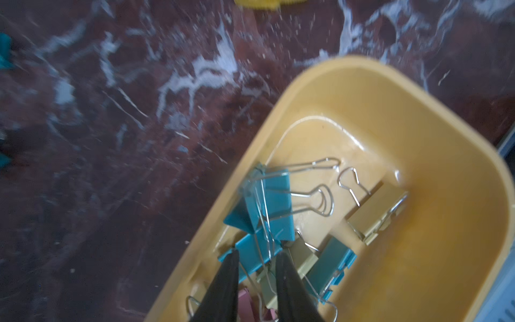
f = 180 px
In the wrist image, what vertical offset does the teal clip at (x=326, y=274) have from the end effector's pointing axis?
5.4 cm down.

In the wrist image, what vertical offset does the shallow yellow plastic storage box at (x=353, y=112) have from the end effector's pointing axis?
5.4 cm up.

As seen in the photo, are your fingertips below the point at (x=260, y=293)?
No.

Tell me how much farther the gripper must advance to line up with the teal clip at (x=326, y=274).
Around 2.8 cm.

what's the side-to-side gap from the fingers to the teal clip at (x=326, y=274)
5.6 cm to the right.

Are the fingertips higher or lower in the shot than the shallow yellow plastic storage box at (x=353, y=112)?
Lower.

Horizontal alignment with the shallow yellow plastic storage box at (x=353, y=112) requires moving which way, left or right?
Right.

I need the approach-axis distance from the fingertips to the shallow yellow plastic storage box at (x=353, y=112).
Around 8.6 cm.

